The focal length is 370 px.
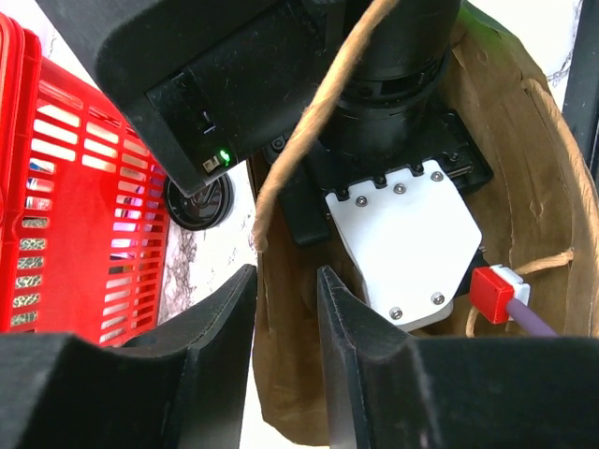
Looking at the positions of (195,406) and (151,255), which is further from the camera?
(151,255)

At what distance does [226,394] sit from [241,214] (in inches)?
14.85

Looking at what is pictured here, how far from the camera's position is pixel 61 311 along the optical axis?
33.4 cm

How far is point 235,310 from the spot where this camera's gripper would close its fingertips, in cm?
4.7

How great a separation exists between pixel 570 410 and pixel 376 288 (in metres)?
0.132

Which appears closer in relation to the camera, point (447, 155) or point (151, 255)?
point (447, 155)

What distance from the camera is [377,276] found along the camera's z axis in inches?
6.40

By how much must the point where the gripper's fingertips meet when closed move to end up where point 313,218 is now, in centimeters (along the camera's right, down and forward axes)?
(1.2, -2.4, 4.8)

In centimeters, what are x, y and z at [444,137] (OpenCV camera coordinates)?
(7.4, -4.8, 19.0)

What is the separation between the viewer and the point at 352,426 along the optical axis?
61 millimetres

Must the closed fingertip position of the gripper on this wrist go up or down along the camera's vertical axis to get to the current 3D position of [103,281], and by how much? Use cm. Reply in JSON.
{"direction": "down", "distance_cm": 3.6}

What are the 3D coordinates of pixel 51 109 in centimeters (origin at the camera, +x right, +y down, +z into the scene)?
(-20.6, -9.7, 29.7)

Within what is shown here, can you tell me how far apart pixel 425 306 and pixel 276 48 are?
0.384 ft

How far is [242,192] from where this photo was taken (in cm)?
46.2

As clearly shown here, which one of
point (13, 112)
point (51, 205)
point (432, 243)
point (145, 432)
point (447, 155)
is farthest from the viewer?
point (51, 205)

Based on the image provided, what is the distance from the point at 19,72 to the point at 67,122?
5.8 centimetres

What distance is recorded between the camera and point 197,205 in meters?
0.458

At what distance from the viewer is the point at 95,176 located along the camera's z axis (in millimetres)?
353

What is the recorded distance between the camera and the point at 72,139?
0.322 metres

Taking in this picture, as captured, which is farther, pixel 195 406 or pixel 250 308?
pixel 250 308

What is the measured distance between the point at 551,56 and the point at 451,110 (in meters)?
0.257

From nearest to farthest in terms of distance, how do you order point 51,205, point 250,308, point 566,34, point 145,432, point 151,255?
point 145,432 < point 250,308 < point 51,205 < point 566,34 < point 151,255

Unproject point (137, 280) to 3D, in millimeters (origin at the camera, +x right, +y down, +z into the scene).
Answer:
(-197, 61, 436)

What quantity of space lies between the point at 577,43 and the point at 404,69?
0.342m

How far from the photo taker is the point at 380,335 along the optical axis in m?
0.080

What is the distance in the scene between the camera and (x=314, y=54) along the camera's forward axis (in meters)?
0.099

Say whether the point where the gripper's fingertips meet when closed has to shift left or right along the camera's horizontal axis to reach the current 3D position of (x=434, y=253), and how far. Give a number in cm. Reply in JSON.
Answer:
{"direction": "right", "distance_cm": 6.5}
